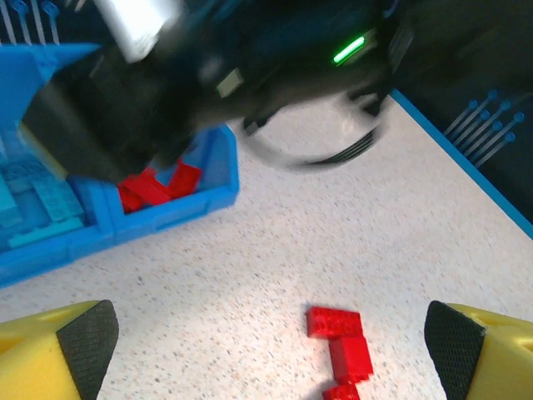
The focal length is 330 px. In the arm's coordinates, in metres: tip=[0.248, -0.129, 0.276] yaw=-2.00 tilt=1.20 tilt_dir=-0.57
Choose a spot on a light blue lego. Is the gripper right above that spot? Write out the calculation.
Light blue lego: at (58, 228)
Where the gripper would land: below the picture
Offset right in the picture: about -0.148 m
Offset up in the picture: about 0.152 m
Picture right, in the arm's axes = (cos(yaw), sin(yaw)) = (cos(-2.00), sin(-2.00)) = (-0.416, -0.909)
Picture up, in the arm's axes = (-sin(yaw), cos(yaw)) = (0.909, -0.416)
Move = offset right * picture right + offset up * picture up = -0.148 * (-0.416, -0.909) + 0.152 * (0.909, -0.416) = (0.200, 0.071) m
New position = tip + move = (0.248, -0.129) + (0.200, 0.071) = (0.448, -0.058) m
Distance to move = sqrt(0.200^2 + 0.071^2) = 0.212 m
Lined up (within 0.02 m)? 0.212 >= 0.02, so no
